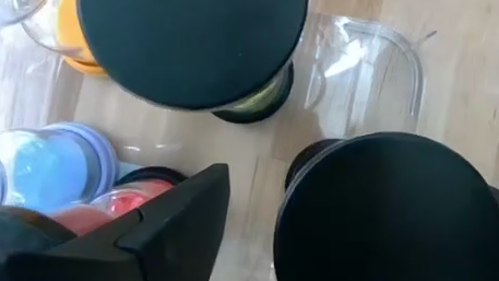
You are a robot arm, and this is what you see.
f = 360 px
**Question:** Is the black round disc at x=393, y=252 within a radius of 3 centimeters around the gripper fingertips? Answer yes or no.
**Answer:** no

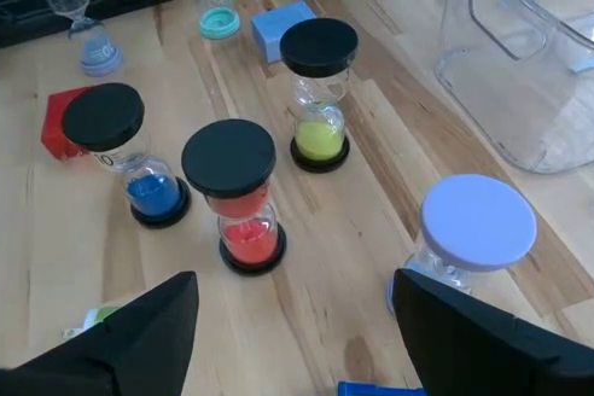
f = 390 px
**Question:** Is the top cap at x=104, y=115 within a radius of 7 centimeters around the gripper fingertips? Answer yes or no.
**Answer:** no

